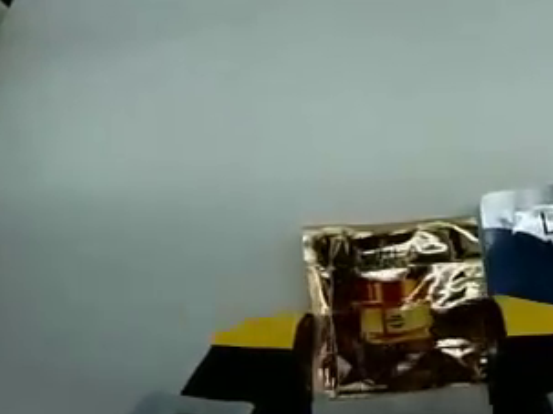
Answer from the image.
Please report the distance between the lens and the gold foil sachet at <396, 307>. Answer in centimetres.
It's 11.3 cm away.

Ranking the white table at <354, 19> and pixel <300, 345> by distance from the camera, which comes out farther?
The white table at <354, 19> is farther.

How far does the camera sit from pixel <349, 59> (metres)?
0.156 m, roughly.

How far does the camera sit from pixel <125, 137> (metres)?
Roughly 0.181 m from the viewpoint.

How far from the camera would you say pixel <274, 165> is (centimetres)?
It's about 15.7 cm away.

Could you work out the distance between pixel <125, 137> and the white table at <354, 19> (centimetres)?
Close to 12.6 cm.

